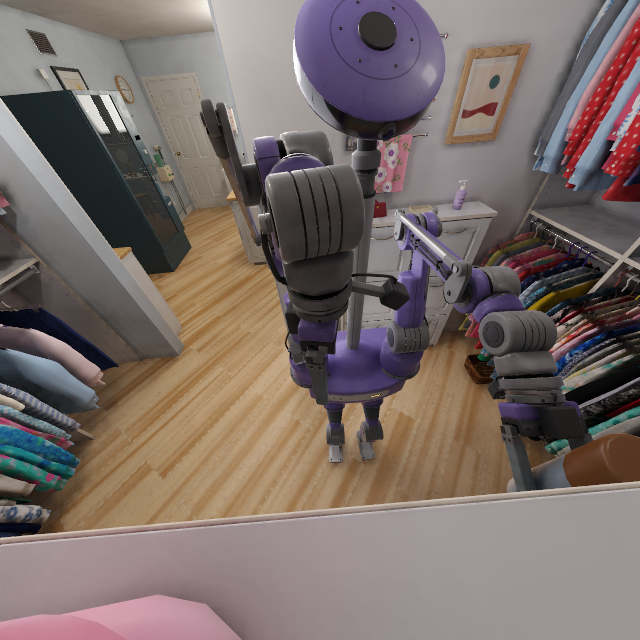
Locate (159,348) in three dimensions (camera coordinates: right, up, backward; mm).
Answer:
(-1447, -257, -2091)

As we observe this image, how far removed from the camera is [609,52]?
0.838 metres

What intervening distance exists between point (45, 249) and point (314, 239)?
2099mm

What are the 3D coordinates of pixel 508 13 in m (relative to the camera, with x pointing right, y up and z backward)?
(0.722, 1.173, -0.887)

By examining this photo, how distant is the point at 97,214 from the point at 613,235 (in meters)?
4.397

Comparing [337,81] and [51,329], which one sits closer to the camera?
[337,81]

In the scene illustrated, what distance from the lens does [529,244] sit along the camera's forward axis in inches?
57.67

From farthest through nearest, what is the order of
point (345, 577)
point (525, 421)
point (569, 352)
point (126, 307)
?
point (126, 307) > point (569, 352) > point (525, 421) > point (345, 577)

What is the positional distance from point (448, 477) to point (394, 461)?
1.014 ft

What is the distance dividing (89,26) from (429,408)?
5672 mm

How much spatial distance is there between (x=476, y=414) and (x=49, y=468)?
101.20 inches

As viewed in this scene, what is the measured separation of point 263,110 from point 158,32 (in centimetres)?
438.7

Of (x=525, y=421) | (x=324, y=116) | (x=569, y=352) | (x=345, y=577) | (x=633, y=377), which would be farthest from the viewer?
(x=569, y=352)

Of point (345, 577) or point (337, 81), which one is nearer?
point (345, 577)

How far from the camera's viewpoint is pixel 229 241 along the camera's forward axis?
12.753 feet

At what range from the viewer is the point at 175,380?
6.522 ft

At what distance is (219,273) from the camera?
3.182m

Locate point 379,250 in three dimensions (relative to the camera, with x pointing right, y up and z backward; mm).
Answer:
(346, 404, -1348)

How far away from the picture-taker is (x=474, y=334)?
1834 mm

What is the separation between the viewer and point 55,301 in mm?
1646

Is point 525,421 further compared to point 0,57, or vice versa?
point 0,57

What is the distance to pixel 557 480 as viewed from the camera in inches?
10.51

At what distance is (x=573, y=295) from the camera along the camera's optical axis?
3.865ft
